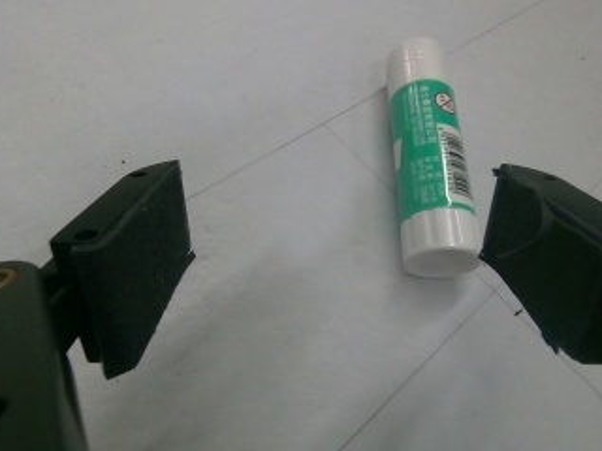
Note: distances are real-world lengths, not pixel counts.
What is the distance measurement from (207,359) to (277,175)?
0.231ft

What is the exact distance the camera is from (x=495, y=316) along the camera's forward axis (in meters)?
0.138

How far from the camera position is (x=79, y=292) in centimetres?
7.3

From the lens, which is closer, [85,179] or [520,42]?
[85,179]

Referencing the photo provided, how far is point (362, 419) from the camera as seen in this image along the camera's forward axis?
11.8 centimetres

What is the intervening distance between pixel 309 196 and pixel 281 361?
6.0cm

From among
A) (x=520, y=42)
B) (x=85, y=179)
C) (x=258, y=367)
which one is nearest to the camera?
(x=258, y=367)

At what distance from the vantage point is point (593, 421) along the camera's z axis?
0.409 feet

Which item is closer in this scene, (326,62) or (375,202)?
(375,202)

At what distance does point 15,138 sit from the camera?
0.493 feet

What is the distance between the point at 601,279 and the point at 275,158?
115 mm

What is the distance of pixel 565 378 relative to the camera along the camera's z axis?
130 mm

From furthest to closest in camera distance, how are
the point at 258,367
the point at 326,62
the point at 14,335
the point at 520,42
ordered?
the point at 520,42 → the point at 326,62 → the point at 258,367 → the point at 14,335

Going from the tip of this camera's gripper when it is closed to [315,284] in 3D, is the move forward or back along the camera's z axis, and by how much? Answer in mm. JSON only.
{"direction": "forward", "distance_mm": 28}

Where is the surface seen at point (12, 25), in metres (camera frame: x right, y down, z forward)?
(-0.124, -0.086, 0.177)

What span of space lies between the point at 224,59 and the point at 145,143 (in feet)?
0.185

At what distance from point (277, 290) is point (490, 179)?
0.327 feet

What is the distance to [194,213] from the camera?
5.66 inches

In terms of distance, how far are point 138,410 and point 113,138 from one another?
0.098m

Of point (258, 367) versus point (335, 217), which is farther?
point (335, 217)

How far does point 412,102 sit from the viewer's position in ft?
0.496

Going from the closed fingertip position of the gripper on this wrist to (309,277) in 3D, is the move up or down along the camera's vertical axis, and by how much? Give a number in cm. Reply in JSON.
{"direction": "down", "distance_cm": 2.2}

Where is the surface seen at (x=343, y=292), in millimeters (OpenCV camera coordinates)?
(14, 22, 136)

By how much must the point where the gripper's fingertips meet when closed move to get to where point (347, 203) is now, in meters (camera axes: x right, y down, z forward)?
(0.010, -0.004, 0.045)

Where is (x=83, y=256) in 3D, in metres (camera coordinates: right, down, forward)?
(-0.036, 0.005, 0.069)

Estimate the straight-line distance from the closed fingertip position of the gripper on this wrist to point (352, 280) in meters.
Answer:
0.040

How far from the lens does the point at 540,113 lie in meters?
0.189
